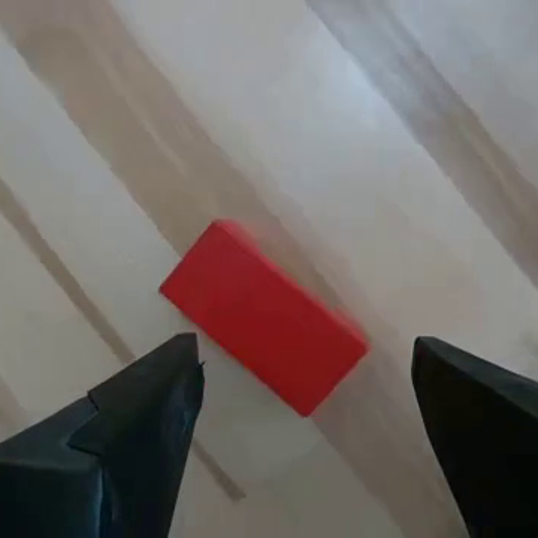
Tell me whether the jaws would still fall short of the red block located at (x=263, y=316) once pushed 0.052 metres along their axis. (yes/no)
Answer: no
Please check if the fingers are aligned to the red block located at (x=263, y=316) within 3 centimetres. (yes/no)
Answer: yes
